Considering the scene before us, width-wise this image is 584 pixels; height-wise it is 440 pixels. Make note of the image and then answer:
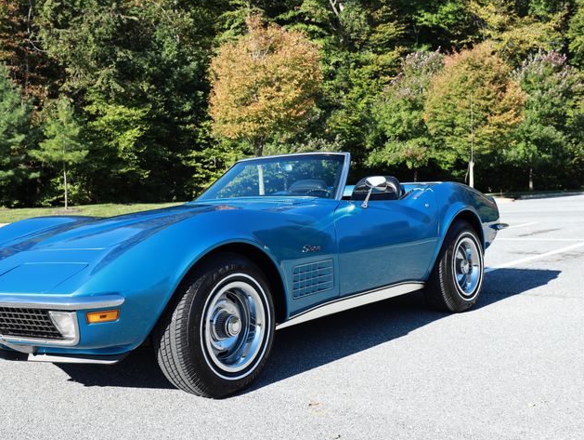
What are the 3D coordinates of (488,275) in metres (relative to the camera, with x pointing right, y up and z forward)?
(2.24, -0.63, 7.30)

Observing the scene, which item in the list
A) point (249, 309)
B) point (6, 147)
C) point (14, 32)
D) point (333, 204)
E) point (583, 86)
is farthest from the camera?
point (583, 86)

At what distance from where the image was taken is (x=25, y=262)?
133 inches

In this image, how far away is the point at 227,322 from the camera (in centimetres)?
349

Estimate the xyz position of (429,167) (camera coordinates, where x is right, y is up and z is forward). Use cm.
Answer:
(878, 334, 4056)

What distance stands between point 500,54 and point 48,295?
140ft

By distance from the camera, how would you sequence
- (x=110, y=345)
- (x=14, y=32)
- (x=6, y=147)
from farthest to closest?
(x=14, y=32)
(x=6, y=147)
(x=110, y=345)

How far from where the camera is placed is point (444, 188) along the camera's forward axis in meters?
5.49

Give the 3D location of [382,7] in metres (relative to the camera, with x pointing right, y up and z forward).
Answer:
(5.77, 13.46, 39.83)

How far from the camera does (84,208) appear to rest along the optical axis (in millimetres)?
24728

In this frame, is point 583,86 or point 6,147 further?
point 583,86

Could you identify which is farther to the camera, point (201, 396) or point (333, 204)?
point (333, 204)

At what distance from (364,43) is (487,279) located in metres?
35.1

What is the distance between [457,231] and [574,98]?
37.9 m

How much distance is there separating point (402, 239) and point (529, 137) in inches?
1309

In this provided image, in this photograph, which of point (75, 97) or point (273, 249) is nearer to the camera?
point (273, 249)

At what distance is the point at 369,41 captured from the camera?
39.6m

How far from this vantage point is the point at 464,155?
3160cm

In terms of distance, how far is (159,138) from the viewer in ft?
117

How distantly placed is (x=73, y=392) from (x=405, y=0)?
141 feet

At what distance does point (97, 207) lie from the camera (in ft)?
83.6

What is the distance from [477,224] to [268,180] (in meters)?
2.09

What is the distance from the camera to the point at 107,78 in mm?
32426
